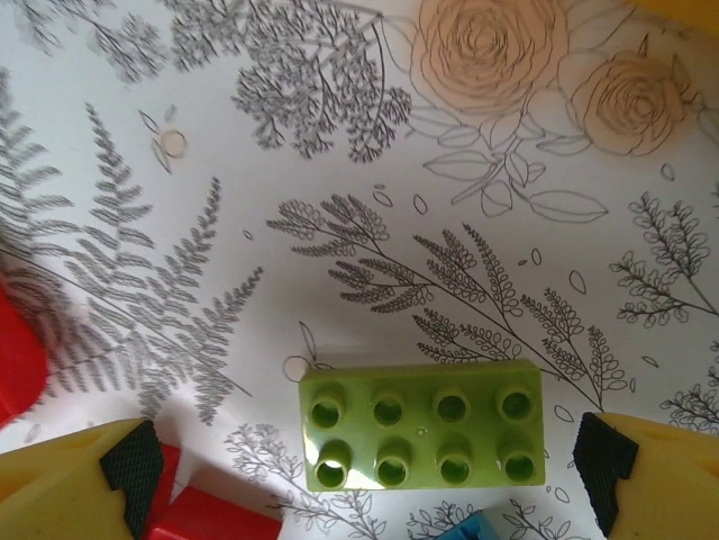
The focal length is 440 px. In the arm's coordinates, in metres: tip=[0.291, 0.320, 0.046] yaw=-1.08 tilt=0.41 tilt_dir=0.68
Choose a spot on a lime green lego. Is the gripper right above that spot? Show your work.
Lime green lego: pixel (461, 424)
Going straight down, the gripper lands at: (373, 406)
Gap right in the picture ≈ 0.022 m
Gap up in the picture ≈ -0.005 m
Picture right, in the arm's axes = (cos(yaw), sin(yaw)) = (cos(-1.08), sin(-1.08)) = (0.471, -0.882)
Picture up, in the arm's axes = (-sin(yaw), cos(yaw)) = (0.882, 0.471)
Move = gap right * picture right + gap up * picture up = 0.022 * (0.471, -0.882) + (-0.005) * (0.882, 0.471) = (0.006, -0.022) m
Target = tip + move = (0.291, 0.320) + (0.006, -0.022) = (0.297, 0.298) m
Distance to move = sqrt(0.006^2 + (-0.022)^2) = 0.023 m
Lined up (within 0.02 m)? 0.023 >= 0.02, so no
